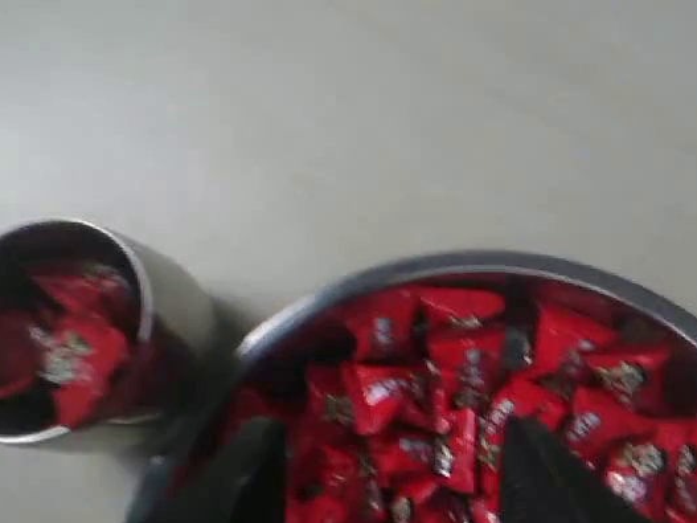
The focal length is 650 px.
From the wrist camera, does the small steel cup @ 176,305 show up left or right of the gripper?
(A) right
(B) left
B
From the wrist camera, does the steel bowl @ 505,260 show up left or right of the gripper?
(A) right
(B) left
A
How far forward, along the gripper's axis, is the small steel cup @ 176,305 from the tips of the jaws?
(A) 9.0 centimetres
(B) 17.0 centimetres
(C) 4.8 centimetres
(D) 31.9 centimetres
A
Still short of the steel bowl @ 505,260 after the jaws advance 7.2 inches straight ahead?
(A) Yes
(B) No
B
